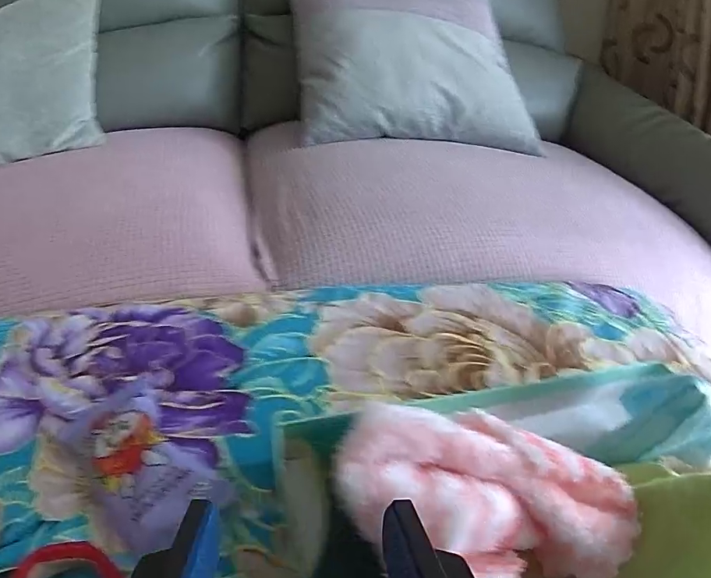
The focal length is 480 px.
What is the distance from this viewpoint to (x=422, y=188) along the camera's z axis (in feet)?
1.890

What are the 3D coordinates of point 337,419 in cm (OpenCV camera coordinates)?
(-0.9, 6.6, 23.8)

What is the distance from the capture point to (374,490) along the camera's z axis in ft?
0.498

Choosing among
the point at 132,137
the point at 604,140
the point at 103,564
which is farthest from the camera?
the point at 604,140

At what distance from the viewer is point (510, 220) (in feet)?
1.769

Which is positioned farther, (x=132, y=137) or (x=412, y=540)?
(x=132, y=137)

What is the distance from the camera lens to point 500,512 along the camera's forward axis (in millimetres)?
153

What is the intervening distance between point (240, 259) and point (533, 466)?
1.209 ft

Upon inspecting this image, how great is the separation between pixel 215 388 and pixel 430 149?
0.539 metres

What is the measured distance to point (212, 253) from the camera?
454 mm

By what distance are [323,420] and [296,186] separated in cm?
40.6

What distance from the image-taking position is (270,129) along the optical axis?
0.846 metres

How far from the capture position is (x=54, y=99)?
0.624 metres

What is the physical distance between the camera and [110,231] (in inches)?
17.33

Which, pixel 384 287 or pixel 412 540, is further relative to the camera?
pixel 384 287

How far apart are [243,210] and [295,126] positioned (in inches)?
12.10

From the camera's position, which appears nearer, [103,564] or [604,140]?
[103,564]

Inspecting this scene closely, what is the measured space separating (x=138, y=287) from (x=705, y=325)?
2.244ft

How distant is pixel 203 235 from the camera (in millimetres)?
471

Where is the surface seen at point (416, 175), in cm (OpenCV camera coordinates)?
(8.0, -14.8, 60.9)

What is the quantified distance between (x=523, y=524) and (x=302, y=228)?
0.393 metres

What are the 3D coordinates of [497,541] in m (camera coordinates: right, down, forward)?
(0.054, 0.087, 0.150)

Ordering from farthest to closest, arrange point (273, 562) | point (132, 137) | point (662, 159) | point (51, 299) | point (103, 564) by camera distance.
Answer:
point (662, 159) → point (132, 137) → point (51, 299) → point (273, 562) → point (103, 564)
